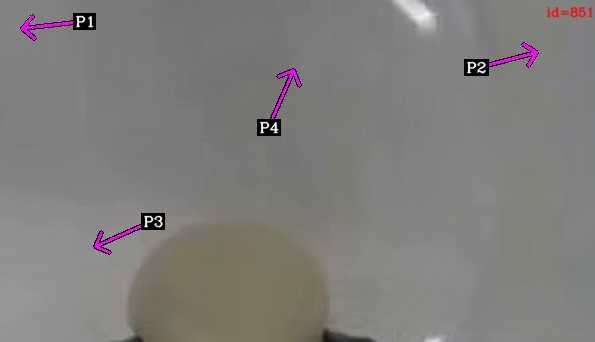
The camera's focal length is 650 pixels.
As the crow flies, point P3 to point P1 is 9.4 cm.
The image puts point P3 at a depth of 26.7 cm.
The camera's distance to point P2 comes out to 35.5 cm.
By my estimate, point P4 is 30.0 cm from the camera.
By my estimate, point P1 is 25.3 cm from the camera.
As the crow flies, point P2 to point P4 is 13.6 cm.
